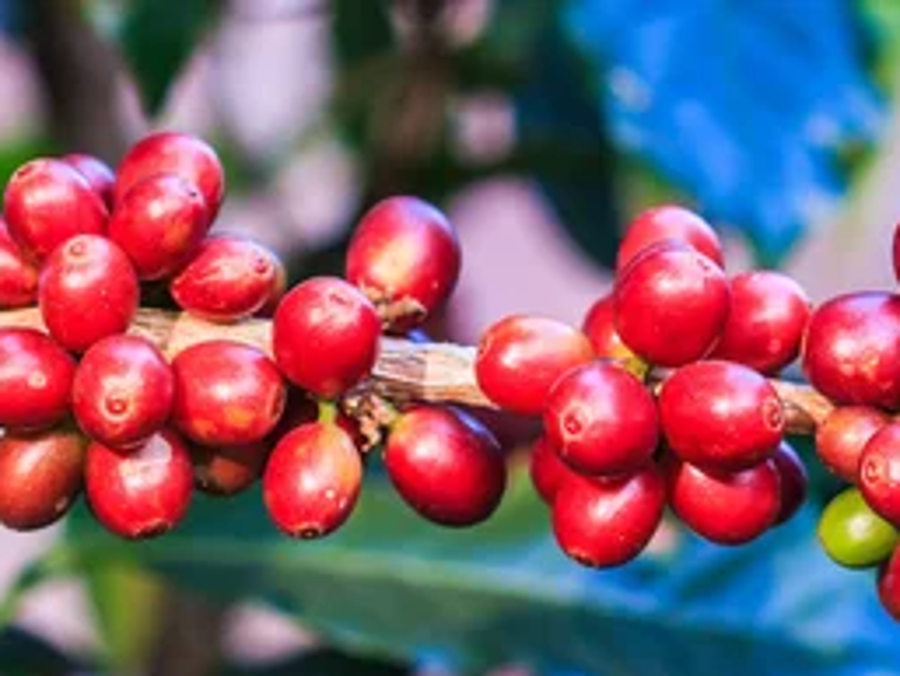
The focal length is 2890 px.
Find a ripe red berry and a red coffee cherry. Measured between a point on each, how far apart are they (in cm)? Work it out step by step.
Ripe red berry: at (863, 352), depth ≈ 33.5 cm
Red coffee cherry: at (404, 257), depth ≈ 36.1 cm
Difference across the image ≈ 5.6 cm
Depth difference = 36.1 − 33.5 = 2.6 cm
Distance = √(difference across the image² + depth difference²) = √(5.6² + 2.6²) = 6.2 cm
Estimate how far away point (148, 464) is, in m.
0.342
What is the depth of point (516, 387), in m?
0.341
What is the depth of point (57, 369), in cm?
33.9
